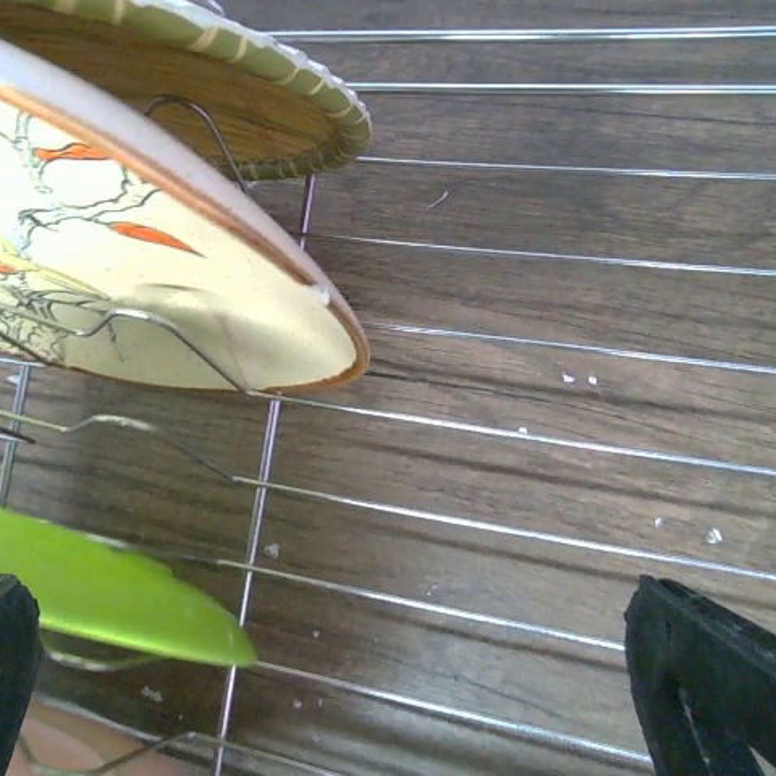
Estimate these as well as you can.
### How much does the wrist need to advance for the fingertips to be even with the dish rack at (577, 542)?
10.5 centimetres

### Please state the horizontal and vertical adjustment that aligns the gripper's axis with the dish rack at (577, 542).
8.6 centimetres to the right, 7.0 centimetres down

